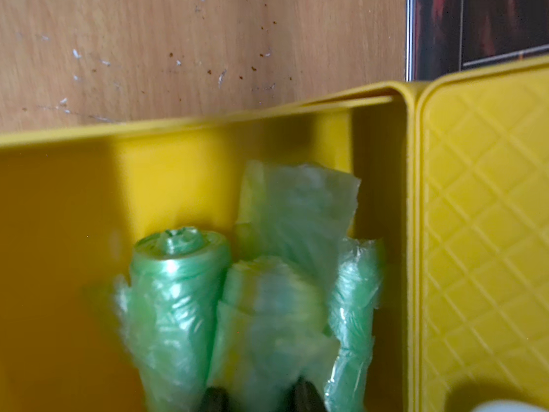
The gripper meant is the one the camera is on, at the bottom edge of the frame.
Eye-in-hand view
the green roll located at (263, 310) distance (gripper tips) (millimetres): 26
